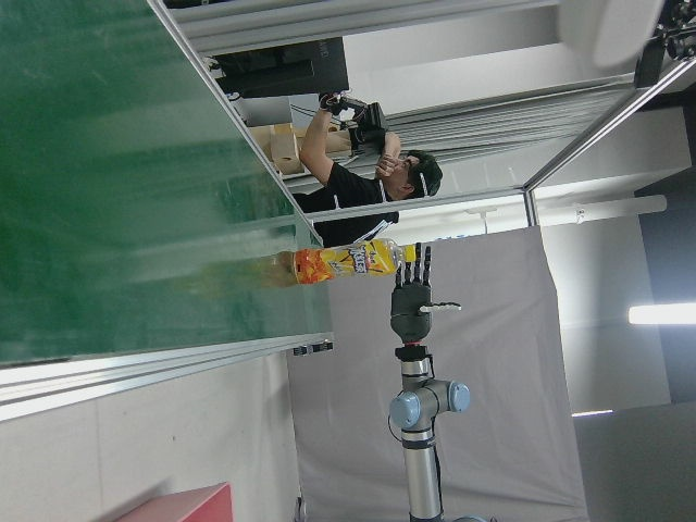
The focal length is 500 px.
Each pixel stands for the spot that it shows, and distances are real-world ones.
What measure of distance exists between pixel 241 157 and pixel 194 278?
26.0 cm

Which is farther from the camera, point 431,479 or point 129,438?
point 431,479

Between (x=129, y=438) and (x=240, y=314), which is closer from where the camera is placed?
(x=240, y=314)

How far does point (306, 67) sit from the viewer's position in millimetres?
1164

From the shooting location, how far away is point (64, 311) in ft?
0.699

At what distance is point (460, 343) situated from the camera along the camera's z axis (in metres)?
1.685

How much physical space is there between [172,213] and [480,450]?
5.063 ft

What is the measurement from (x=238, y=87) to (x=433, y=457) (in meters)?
1.002

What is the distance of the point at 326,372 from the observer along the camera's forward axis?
1.691 meters

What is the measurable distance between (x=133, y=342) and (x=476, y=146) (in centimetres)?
299.4

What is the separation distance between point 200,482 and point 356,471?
89.1 cm

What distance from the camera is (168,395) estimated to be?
77.5cm

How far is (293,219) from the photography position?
0.944m

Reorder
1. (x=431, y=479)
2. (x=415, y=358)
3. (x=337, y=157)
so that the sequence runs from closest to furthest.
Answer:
(x=431, y=479), (x=415, y=358), (x=337, y=157)

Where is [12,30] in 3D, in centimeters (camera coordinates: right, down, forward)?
(-13.7, -9.3, 20.3)

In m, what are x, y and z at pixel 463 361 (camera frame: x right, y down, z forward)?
(0.381, 0.338, 1.677)

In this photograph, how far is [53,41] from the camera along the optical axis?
23.1cm

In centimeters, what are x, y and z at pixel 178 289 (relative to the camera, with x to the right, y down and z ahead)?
(-11.6, 2.0, 34.2)

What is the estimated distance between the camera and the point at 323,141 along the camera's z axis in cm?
197.7

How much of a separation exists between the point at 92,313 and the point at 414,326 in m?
1.152

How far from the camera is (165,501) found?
643 millimetres

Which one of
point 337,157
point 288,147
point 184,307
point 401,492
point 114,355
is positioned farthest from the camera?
point 337,157

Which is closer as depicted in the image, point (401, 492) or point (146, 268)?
point (146, 268)
